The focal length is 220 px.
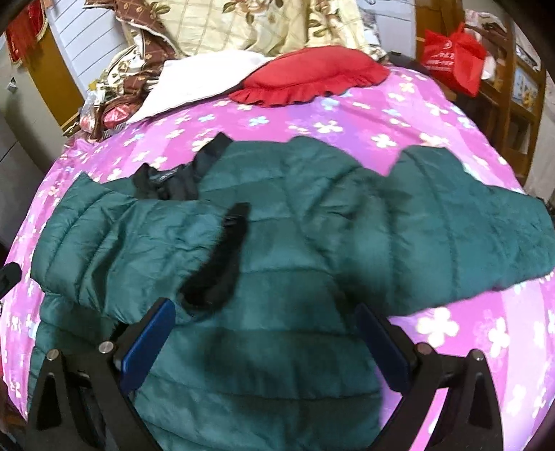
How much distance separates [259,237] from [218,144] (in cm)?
15.8

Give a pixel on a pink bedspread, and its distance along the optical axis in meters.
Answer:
[345, 121], 0.343 meters

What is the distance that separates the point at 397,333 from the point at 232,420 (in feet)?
0.407

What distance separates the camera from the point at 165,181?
0.266m

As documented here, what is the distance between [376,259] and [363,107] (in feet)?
1.173

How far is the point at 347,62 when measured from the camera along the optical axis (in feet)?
1.395

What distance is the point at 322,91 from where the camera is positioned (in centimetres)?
39.3

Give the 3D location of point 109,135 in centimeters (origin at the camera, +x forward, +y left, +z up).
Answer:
(67.0, 69.3, 39.5)

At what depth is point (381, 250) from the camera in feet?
0.430

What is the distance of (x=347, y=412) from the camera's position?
102 millimetres

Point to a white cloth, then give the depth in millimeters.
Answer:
(201, 81), 477 millimeters

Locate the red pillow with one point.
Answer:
(309,77)

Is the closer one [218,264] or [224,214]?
[218,264]

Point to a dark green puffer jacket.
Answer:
(273,250)

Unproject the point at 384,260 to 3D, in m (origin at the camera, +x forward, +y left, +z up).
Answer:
(0.127, -0.068, -0.021)

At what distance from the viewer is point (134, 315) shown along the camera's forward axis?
0.505ft

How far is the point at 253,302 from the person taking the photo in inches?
6.37

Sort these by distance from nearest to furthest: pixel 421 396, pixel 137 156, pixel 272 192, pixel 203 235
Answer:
pixel 421 396
pixel 203 235
pixel 272 192
pixel 137 156

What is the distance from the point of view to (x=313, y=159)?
0.755 feet

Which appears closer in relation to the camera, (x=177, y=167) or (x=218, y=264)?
(x=218, y=264)

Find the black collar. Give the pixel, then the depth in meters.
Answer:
[187, 175], 0.262 meters

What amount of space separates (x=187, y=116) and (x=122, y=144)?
0.684 feet
